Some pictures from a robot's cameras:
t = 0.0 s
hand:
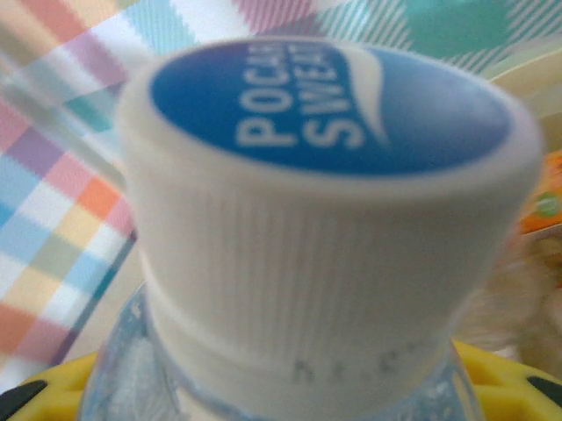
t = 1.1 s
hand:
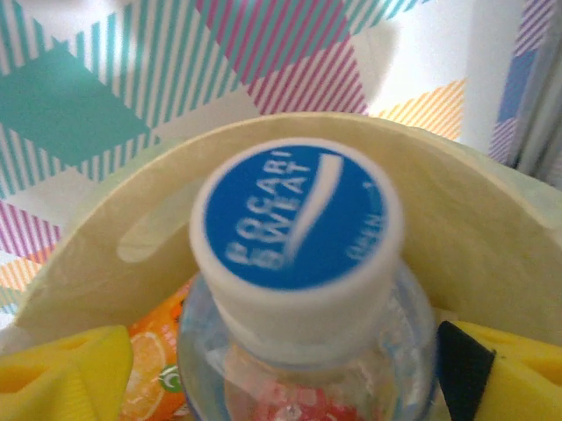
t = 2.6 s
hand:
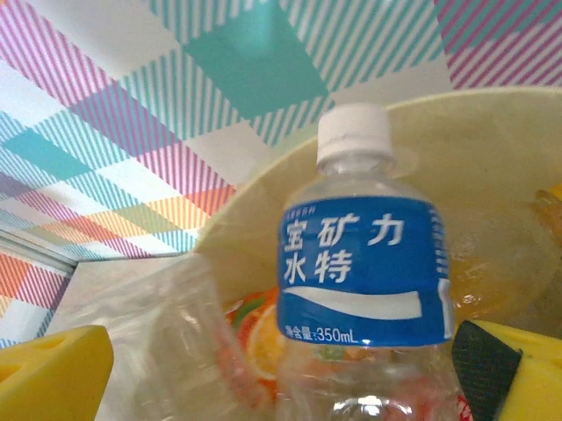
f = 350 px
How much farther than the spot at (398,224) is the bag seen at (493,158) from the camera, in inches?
~2.2 inches.
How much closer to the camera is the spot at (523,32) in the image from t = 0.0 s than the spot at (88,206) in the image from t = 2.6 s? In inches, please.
10.1 inches.
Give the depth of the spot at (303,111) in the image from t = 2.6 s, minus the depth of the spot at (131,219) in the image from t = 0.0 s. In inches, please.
-26.0 inches.
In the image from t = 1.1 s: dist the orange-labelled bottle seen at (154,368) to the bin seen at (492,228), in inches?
~6.6 inches.
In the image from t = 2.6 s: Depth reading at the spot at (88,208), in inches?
~23.0 inches.
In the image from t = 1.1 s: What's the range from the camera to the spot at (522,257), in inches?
~5.0 inches.
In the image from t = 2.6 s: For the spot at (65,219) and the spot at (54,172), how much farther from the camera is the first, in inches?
~6.2 inches.
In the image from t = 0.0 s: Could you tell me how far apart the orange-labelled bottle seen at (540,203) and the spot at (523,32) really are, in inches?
~7.8 inches.
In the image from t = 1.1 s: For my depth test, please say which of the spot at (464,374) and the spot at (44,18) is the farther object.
The spot at (44,18).
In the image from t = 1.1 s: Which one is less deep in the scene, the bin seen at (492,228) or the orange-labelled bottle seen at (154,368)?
The bin.
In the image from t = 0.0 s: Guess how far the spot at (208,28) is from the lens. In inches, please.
~17.2 inches.
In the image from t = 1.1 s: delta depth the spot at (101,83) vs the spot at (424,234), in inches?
~2.3 inches.
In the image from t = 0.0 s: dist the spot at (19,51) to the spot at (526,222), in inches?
~31.6 inches.
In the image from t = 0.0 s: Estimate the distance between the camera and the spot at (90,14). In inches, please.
~19.1 inches.
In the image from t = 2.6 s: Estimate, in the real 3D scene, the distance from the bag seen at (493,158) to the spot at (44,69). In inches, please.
~14.6 inches.
